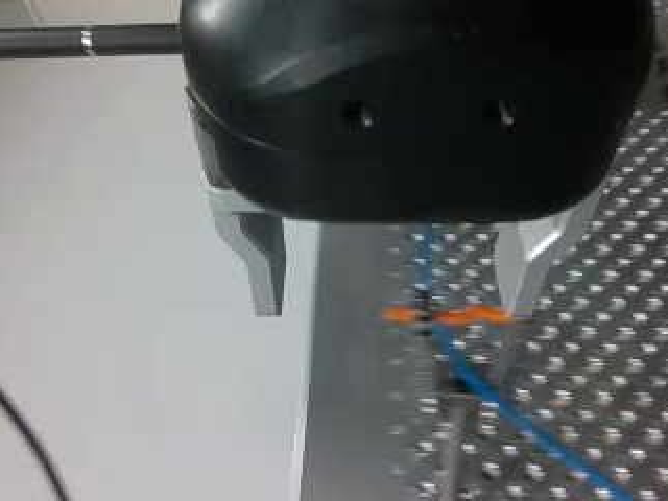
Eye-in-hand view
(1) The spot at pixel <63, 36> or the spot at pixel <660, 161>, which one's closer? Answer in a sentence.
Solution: That's the spot at pixel <660, 161>.
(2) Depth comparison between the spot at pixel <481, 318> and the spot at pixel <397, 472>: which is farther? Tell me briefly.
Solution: The spot at pixel <481, 318>, by depth.
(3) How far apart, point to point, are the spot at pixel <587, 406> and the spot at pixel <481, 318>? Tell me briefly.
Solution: About 7.2 cm, straight-line.
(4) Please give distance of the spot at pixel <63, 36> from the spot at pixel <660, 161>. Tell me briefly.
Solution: ~55.8 cm
